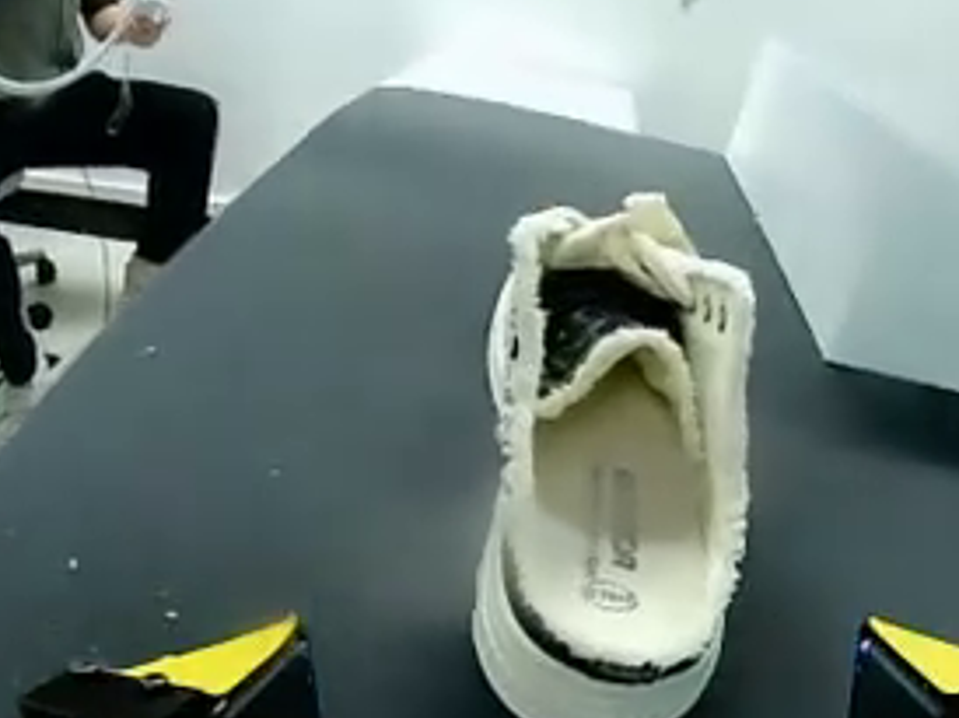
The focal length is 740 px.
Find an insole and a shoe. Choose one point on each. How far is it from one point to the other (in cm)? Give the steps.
Insole: pixel (607, 558), depth: about 22.7 cm
Shoe: pixel (624, 334), depth: about 24.0 cm
Offset across the image: about 7.1 cm
Depth offset = 24.0 - 22.7 = 1.3 cm
Distance = sqrt(offset across the image^2 + depth offset^2) = sqrt(7.1^2 + 1.3^2) = 7.2 cm
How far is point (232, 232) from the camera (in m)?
0.395
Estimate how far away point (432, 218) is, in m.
0.461
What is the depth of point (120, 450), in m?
0.244
